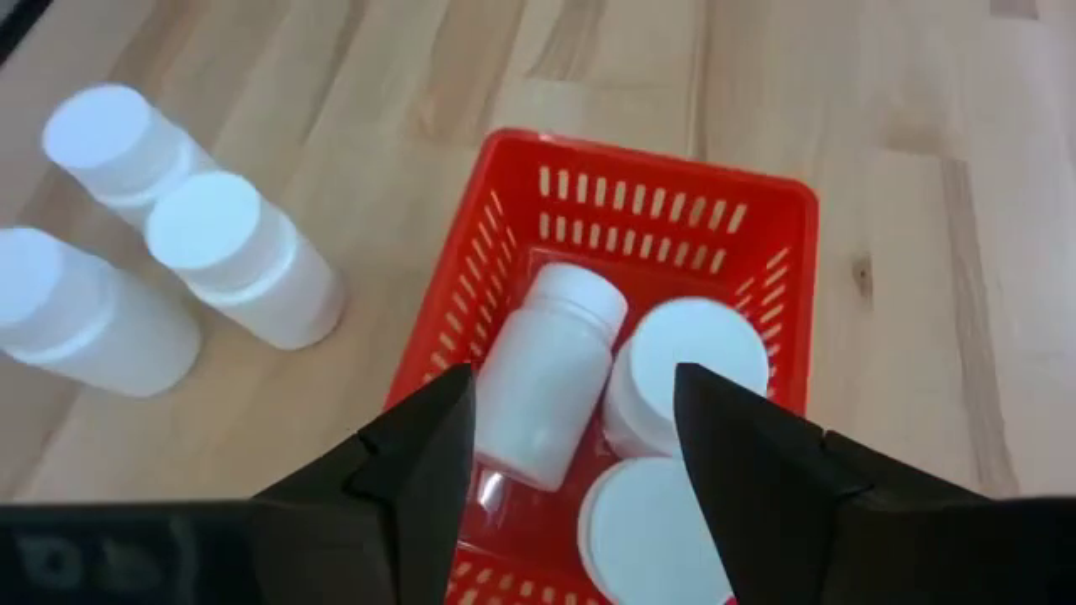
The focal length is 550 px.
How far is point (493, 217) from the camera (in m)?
0.20
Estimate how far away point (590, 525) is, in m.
0.13
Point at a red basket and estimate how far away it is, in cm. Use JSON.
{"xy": [685, 227], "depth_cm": 20.6}
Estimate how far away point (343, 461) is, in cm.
6.6
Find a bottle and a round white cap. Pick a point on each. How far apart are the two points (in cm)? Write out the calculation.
Bottle: at (91, 326), depth ≈ 17.7 cm
Round white cap: at (569, 284), depth ≈ 18.6 cm
Difference in the image plane ≈ 15.7 cm
Depth difference = 18.6 - 17.7 = 0.9 cm
Distance = sqrt(difference in the image plane^2 + depth difference^2) = sqrt(15.7^2 + 0.9^2) = 15.7 cm
